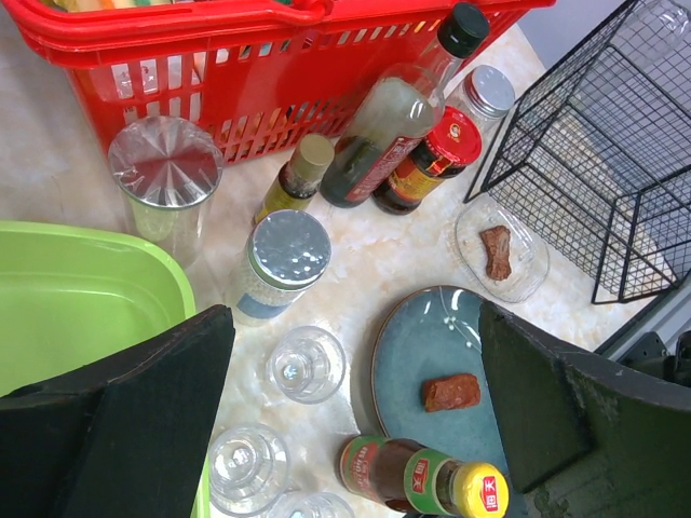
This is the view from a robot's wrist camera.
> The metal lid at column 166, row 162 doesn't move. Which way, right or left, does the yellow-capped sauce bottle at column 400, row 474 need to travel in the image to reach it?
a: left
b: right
a
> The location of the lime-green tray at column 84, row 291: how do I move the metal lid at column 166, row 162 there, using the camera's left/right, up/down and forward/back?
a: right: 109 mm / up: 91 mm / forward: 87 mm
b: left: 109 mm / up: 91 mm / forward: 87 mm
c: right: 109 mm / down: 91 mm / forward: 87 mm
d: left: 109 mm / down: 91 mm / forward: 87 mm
d
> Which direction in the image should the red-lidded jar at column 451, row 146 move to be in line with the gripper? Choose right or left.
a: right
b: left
b
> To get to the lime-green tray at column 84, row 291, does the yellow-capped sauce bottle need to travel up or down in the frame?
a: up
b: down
a
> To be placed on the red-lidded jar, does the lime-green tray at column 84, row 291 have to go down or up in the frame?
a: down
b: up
b
